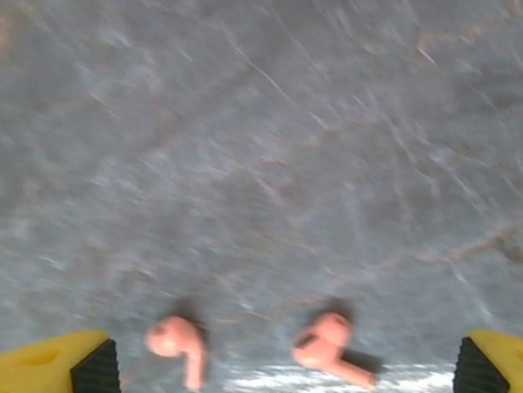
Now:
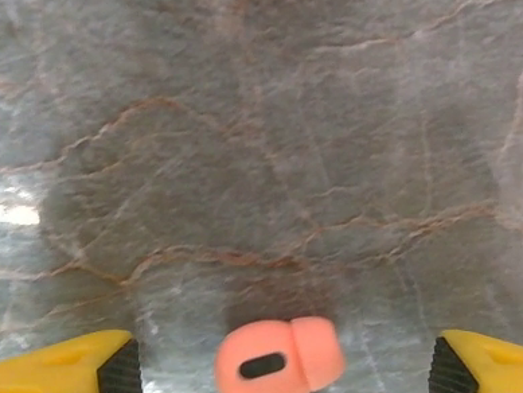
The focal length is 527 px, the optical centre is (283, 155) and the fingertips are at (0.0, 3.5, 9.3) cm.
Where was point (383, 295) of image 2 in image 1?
[380, 307]
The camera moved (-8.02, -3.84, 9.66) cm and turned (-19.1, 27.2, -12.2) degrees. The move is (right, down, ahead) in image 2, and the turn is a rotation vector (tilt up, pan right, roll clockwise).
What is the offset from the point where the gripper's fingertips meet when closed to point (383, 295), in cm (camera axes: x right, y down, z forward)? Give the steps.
Match in image 1: (380, 307)
Lens distortion: small
Without the rotation = (380, 307) rotated by (19.1, -27.2, 12.2) degrees = (109, 117)
Disparity in x = 109 − 383 = -274 px
Pixels from centre = 109 − 283 = -174 px
Depth = (focal length × move right − pixels from centre × move ahead) / disparity = (527 × (-8.02) − (-174) × 9.66) / (-274) = (-4226.54 − (-1680.84)) / (-274) = -2545.7 / (-274) = 9.3 cm
Right of the camera = (x − centre x) × depth / focal length = (383 − 283) × 9.3 / 527 = 1.8 cm
Down from the camera = (y − centre y) × depth / focal length = (295 − 155) × 9.3 / 527 = 2.5 cm
From the fingertips = (right, down, depth) − fingertips = (1.8, 2.5, 9.3) − (0.0, 3.5, 9.3) = (1.8, -1.0, 0.0) cm
Between the fingers? yes
